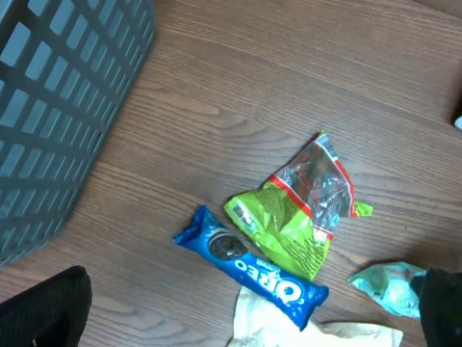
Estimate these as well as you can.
So if I just push forward from here, do I pass within 4.5 cm of the barcode seen at column 322, row 141?
[a] Yes
[b] No

[b] No

The blue Oreo pack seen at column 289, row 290 within 59 cm of the fingers' ends?
[a] Yes
[b] No

[a] Yes

Which way should the end effector shift to line up with the snack bag seen at column 286, row 213, left or right?
[a] left
[b] right

[b] right

